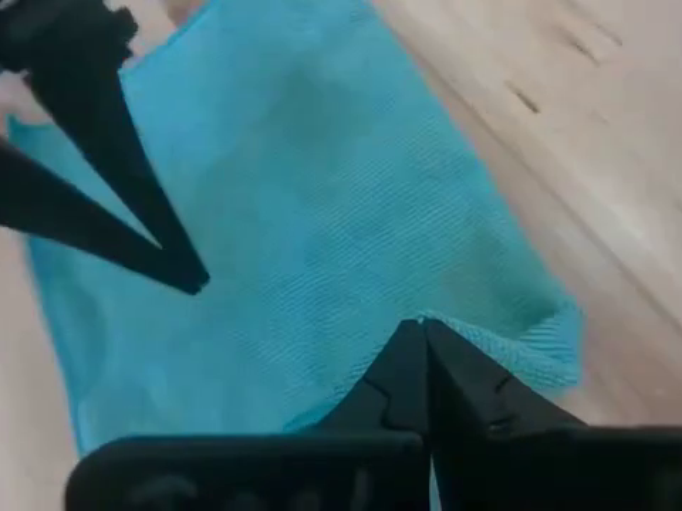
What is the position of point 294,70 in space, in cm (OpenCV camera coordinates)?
(-2.0, -8.3, 20.8)

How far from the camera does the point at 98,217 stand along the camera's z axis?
131mm

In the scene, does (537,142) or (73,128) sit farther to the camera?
(537,142)

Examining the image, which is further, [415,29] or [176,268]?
[415,29]

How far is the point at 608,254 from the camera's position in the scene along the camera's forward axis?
14.5cm

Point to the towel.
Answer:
(493, 345)

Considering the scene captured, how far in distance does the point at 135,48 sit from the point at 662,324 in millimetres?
277

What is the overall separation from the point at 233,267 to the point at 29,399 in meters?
0.125

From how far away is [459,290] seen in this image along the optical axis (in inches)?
6.27

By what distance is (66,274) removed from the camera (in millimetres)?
234

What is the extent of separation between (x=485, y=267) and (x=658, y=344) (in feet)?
0.189

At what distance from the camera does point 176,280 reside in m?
0.150

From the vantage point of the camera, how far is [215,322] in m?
0.194

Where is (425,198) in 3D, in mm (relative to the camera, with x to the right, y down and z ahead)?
(32, -22, 172)

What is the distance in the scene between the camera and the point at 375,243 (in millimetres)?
174

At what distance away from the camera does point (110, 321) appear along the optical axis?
216 millimetres

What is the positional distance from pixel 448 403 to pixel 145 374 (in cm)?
16.3

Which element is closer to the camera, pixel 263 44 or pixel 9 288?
pixel 263 44
